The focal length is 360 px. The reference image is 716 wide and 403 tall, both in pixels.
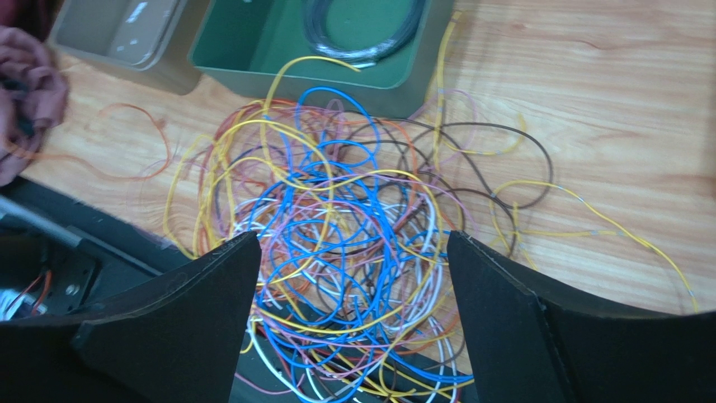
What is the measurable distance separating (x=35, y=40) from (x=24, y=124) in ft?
0.416

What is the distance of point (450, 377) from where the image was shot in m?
0.239

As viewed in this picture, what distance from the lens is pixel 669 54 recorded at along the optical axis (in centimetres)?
24.0

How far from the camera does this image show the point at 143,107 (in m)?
0.425

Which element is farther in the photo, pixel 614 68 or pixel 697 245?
pixel 614 68

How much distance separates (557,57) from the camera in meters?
0.265

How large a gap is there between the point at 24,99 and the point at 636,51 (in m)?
0.670

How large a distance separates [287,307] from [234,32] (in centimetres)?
26.0

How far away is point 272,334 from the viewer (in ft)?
0.905

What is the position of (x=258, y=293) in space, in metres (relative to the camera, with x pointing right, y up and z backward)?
(-0.079, -0.077, -0.298)

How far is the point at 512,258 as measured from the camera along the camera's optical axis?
248mm

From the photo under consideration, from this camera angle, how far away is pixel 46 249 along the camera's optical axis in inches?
16.06

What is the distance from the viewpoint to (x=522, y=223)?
9.86 inches

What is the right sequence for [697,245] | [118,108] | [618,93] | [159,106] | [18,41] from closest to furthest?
[697,245] → [618,93] → [159,106] → [118,108] → [18,41]

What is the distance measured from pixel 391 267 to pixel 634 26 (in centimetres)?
24.0

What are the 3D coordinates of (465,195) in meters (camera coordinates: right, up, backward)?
(0.083, 0.004, -0.268)

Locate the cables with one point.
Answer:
[344, 210]

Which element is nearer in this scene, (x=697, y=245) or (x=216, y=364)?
(x=216, y=364)
